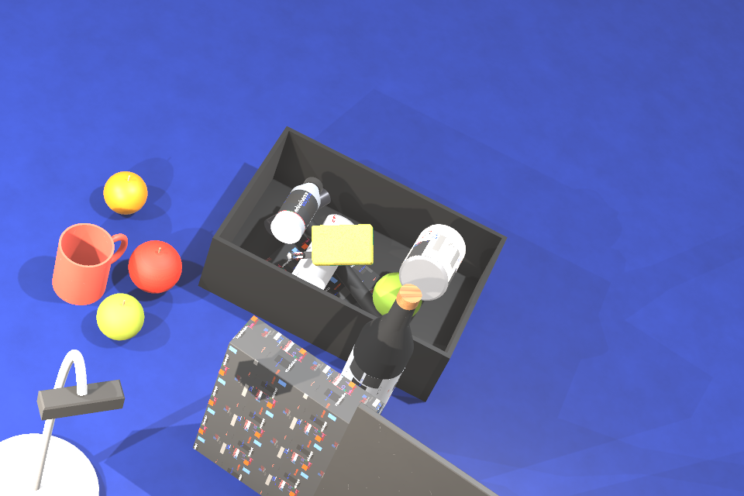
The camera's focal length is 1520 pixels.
The sponge at (342, 245) sits 2.2 meters from the camera.
In this image, the depth of the bottle at (297, 211) is roughly 2.2 meters.
A straight line from the battery at (300, 255) to the can at (433, 260) would be 0.2 meters long.
Measured from the camera, point (77, 450) is 2.0 meters away.
The sponge at (342, 245) and the bottle at (297, 211) are 0.1 meters apart.
